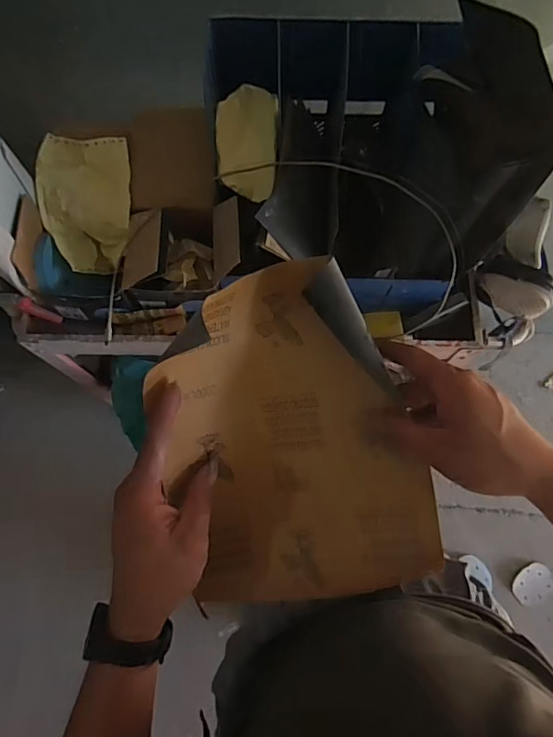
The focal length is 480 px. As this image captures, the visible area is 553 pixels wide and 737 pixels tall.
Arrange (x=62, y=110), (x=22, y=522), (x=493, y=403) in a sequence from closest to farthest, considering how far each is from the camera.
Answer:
(x=493, y=403)
(x=62, y=110)
(x=22, y=522)

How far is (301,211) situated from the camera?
648mm

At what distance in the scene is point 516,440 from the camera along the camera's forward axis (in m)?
0.320

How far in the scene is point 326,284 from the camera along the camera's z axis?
1.160 ft

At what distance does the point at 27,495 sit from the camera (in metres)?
1.546

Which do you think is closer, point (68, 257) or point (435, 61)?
point (435, 61)

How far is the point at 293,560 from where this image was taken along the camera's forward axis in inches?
15.96

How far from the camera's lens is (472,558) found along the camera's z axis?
4.324ft

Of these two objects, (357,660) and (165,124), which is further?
(165,124)

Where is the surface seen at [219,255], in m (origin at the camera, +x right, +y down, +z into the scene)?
(-0.083, -0.164, 0.705)

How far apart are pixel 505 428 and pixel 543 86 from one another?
13.44 inches

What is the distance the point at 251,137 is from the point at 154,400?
1.553 ft

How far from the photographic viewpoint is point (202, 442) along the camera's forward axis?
386 millimetres

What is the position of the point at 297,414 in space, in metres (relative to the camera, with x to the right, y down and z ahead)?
(0.017, 0.038, 0.403)

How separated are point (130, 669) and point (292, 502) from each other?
16.6cm

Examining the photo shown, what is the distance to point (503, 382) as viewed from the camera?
56.74 inches

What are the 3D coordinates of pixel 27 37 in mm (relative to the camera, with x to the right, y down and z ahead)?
(-460, -612, 893)

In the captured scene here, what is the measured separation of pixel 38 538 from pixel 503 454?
5.562ft

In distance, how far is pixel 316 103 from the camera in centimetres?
69.6

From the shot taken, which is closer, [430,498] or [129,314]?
[430,498]

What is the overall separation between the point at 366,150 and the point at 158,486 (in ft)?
1.754

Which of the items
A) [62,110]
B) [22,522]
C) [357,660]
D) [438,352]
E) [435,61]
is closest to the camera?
[357,660]

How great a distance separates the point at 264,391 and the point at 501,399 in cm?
17.7
